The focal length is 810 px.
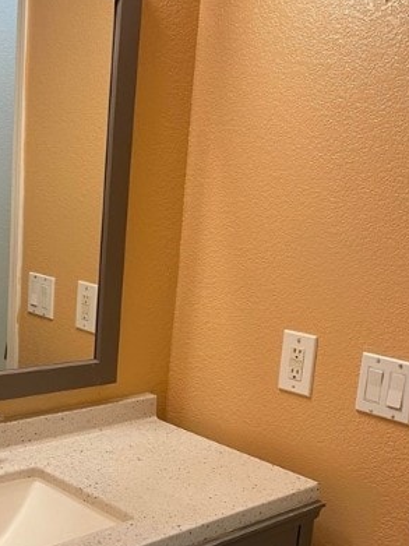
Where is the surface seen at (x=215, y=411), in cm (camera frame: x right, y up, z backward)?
(3, -31, -184)

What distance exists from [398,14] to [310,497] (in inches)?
35.3

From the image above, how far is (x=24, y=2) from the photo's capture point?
61.8 inches

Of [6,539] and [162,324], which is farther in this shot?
[162,324]

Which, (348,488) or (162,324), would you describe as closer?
(348,488)

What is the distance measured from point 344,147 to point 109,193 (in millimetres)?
482

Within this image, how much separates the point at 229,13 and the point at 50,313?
2.42 ft

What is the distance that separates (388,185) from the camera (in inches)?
61.2

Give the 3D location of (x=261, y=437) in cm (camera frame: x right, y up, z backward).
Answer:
(13, -36, -175)

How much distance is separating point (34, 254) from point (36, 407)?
32cm

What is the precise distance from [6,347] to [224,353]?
492mm

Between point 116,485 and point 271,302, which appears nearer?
point 116,485

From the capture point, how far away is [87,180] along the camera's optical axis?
1719mm

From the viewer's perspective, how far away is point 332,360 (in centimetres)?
163

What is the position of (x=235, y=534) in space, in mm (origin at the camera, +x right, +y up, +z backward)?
(55, -452, -1374)

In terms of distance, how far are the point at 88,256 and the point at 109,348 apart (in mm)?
208

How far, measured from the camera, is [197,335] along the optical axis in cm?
187

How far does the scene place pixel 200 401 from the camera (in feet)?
6.13

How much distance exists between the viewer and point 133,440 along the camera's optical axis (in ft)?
5.62

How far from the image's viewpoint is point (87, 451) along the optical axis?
5.29 feet

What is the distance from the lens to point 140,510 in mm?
1343
